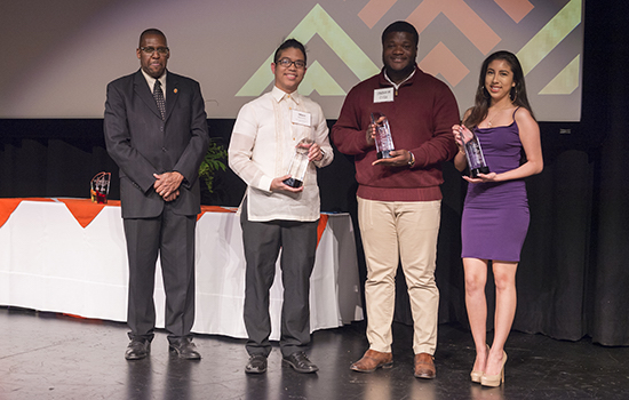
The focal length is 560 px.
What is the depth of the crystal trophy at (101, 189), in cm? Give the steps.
Opposite edges: (102, 171), (98, 203)
True size ≈ 21.3 cm
Size in the image = √((102 − 98)² + (203 − 171)²) = 32 px
Distance = focal length × true size / size in the image = 560 × 21.3 / 32 = 372.8 cm
